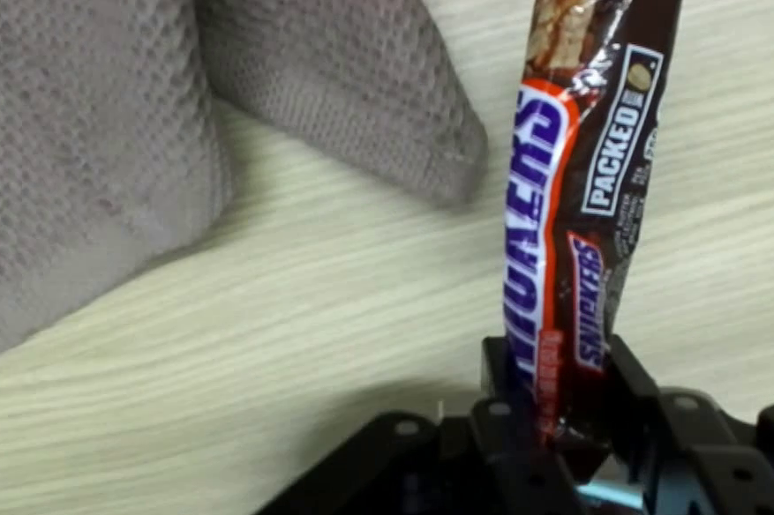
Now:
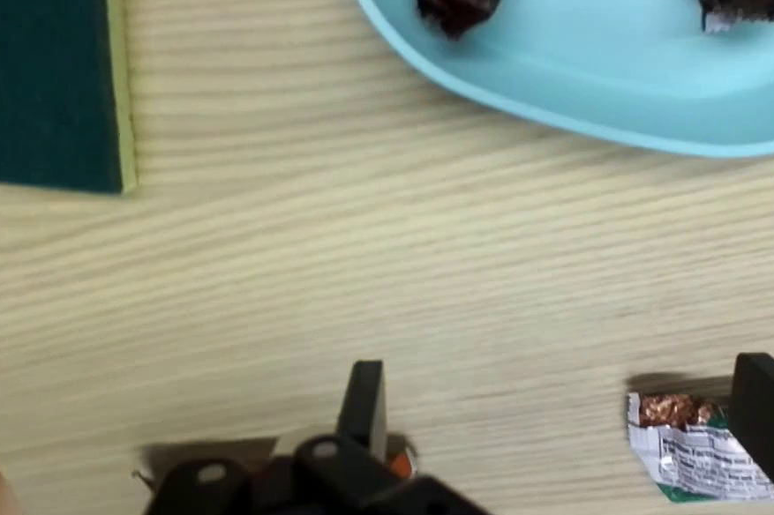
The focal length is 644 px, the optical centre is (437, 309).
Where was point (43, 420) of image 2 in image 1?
out of view
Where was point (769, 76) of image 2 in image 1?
out of view
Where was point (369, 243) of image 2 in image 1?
out of view
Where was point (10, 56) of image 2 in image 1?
out of view
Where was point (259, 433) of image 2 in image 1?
out of view
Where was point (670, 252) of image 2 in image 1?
out of view
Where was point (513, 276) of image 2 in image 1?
out of view
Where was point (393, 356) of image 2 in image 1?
out of view
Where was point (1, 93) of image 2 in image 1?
out of view
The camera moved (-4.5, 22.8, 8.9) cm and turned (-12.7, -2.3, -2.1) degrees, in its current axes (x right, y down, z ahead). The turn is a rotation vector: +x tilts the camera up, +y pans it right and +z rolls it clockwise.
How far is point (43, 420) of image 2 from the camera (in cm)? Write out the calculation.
Same point in image 1: out of view, so can't triangulate
Depth by eye ≈ 29.1 cm
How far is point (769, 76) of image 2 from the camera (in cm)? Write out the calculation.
Same point in image 1: out of view, so can't triangulate
Depth by eye ≈ 21.3 cm
